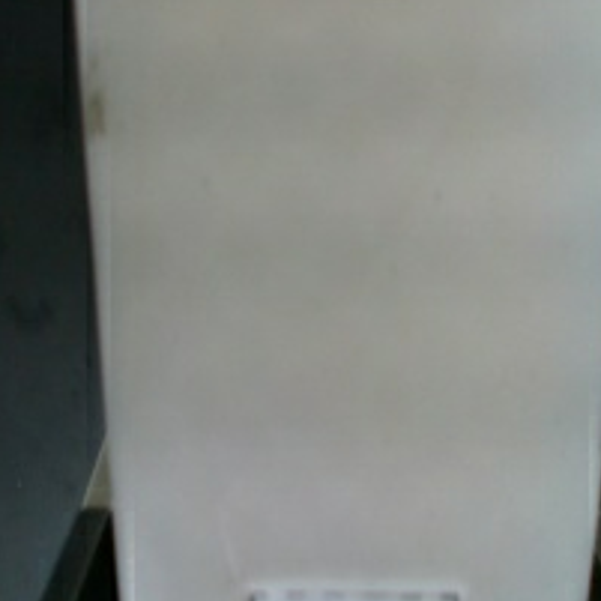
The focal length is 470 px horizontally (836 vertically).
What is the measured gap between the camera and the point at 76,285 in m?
0.230

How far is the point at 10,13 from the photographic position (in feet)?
0.673

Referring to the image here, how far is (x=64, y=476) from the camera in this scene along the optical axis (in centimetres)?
25.0

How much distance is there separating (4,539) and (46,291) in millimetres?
86

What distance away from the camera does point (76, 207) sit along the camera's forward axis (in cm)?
22.3

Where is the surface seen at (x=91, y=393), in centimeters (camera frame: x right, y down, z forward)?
(-10.6, 2.6, 24.2)

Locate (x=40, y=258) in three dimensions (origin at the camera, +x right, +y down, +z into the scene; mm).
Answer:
(-123, -11, 227)

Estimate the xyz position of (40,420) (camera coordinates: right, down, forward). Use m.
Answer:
(-0.132, 0.034, 0.243)

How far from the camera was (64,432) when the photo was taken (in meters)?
0.245

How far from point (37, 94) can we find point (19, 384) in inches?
3.26

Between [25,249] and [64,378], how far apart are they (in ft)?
0.130

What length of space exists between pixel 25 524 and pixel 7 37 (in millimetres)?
140

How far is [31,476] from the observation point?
0.249m

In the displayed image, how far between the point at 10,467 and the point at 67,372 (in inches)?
1.75

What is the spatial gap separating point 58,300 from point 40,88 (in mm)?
56

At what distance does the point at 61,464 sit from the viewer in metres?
0.248

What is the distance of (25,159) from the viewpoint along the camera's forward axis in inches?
8.57

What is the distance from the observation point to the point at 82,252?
227mm
